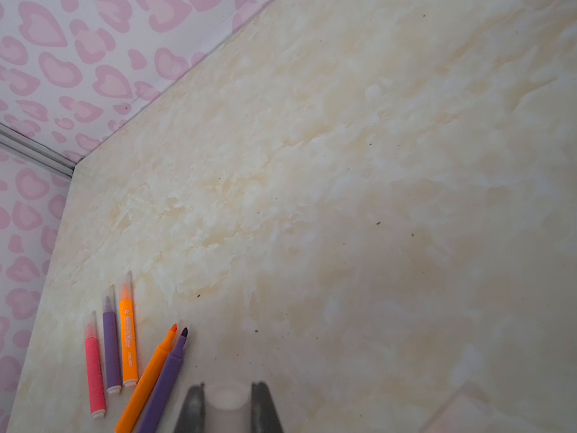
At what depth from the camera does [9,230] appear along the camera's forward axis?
58.7 cm

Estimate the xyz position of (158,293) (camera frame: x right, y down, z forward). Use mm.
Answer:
(-154, 86, 361)

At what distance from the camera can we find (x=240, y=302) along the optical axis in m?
0.296

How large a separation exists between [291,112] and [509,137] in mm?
184

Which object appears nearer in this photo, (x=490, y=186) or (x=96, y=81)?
(x=490, y=186)

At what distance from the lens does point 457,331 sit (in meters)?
0.210

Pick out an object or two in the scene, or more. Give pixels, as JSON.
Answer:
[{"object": "clear cap", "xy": [227, 422]}]

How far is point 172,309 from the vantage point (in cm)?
34.0

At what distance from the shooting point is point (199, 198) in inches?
14.96

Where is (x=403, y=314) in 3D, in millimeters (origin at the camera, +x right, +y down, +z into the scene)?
(71, 59, 226)

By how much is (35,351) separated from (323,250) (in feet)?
1.782

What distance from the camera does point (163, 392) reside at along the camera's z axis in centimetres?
29.3

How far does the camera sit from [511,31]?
0.258m

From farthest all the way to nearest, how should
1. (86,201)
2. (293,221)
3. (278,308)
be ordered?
(86,201) → (293,221) → (278,308)

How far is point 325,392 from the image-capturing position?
0.762 feet

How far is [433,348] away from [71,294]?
0.522 meters

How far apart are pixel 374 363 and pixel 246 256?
139 millimetres

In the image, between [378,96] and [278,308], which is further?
[378,96]
